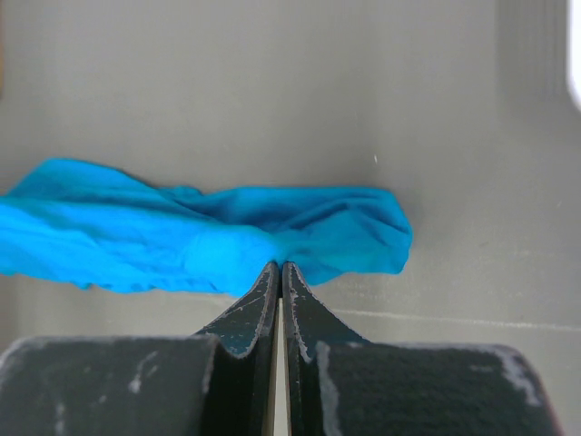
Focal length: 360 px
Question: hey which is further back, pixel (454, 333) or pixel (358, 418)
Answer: Pixel (454, 333)

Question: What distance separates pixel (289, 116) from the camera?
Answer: About 36.2 cm

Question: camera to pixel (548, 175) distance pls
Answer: About 27.9 cm

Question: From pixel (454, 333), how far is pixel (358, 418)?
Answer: About 32.0 cm

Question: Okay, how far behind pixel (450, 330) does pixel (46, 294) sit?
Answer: About 20.4 cm

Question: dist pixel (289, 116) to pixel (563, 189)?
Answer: About 24.6 cm

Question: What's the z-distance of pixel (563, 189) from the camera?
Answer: About 27.5 cm

